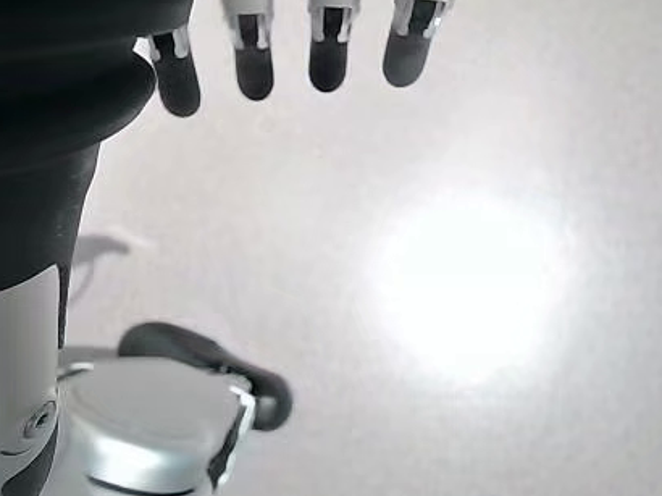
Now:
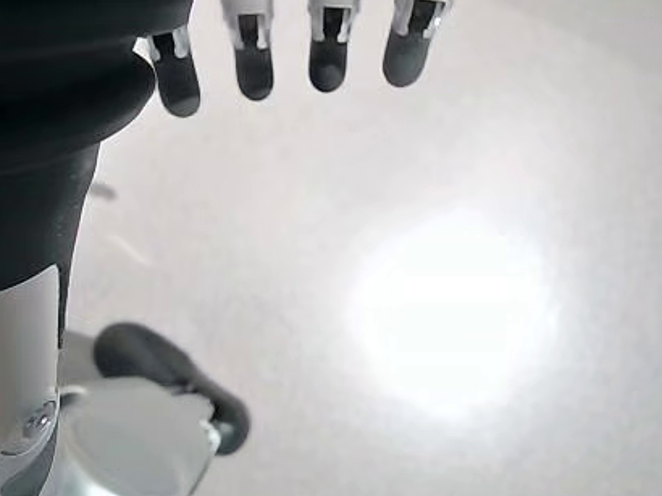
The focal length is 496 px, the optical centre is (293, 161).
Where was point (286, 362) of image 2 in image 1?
[319, 332]
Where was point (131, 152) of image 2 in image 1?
[134, 152]
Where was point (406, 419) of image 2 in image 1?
[449, 365]
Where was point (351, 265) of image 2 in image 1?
[365, 223]
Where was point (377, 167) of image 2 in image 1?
[372, 122]
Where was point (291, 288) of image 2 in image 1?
[310, 257]
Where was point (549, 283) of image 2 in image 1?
[565, 203]
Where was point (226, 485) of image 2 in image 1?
[282, 466]
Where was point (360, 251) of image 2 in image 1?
[372, 207]
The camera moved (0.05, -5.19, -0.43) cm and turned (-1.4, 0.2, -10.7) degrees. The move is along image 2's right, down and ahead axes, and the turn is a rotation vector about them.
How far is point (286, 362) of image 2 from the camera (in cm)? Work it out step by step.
Same point in image 1: (319, 332)
Lens distortion: small
With the camera's turn undone = (319, 332) rotated by (1.4, -0.2, 10.7) degrees = (286, 320)
Disparity in y = 320 − 362 = -42 px
Pixels from centre = 320 − 161 = 159 px
Depth = (focal length × move down − pixels from centre × move ahead) / disparity = (496 × (-5.19) − 159 × (-0.43)) / (-42) = (-2574.24 − (-68.37)) / (-42) = -2505.87 / (-42) = 59.7 cm
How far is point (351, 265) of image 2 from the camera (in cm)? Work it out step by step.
Same point in image 1: (365, 223)
Lens distortion: small
With the camera's turn undone = (365, 223) rotated by (1.4, -0.2, 10.7) degrees = (351, 223)
Disparity in y = 223 − 265 = -42 px
Pixels from centre = 223 − 161 = 62 px
Depth = (focal length × move down − pixels from centre × move ahead) / disparity = (496 × (-5.19) − 62 × (-0.43)) / (-42) = (-2574.24 − (-26.66)) / (-42) = -2547.58 / (-42) = 60.7 cm
